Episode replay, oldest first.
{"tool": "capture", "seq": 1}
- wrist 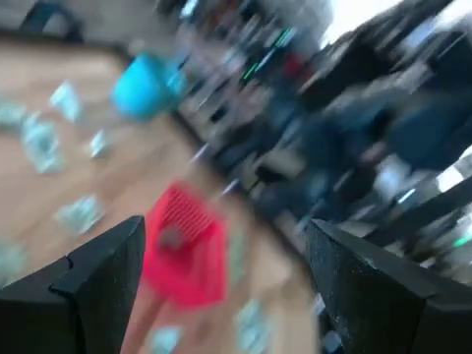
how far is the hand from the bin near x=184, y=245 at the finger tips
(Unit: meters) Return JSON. {"estimate_m": 0.364}
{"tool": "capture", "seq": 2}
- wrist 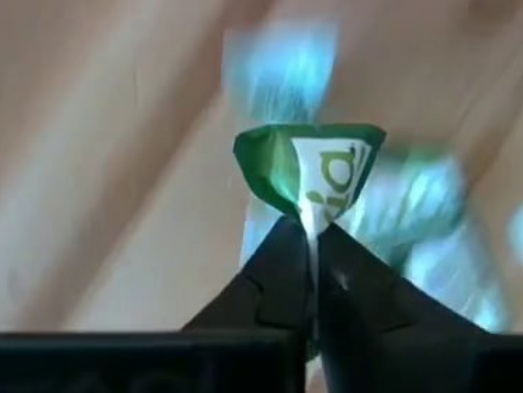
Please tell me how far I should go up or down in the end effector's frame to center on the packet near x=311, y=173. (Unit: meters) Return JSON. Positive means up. {"up_m": 0.021}
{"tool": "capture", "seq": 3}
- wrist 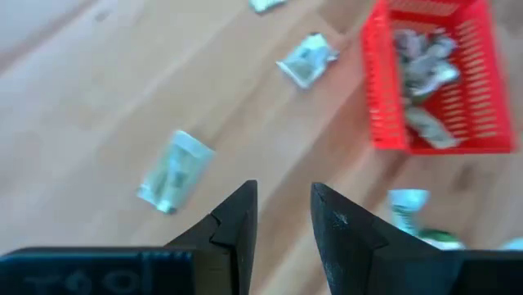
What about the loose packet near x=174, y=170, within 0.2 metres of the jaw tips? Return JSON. {"estimate": true}
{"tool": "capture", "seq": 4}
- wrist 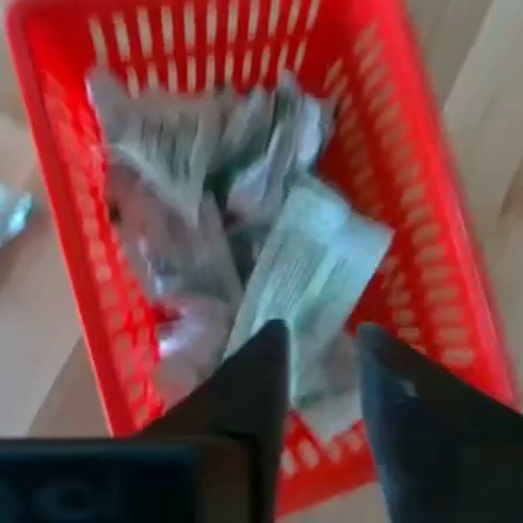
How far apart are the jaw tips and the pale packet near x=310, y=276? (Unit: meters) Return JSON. {"estimate_m": 0.043}
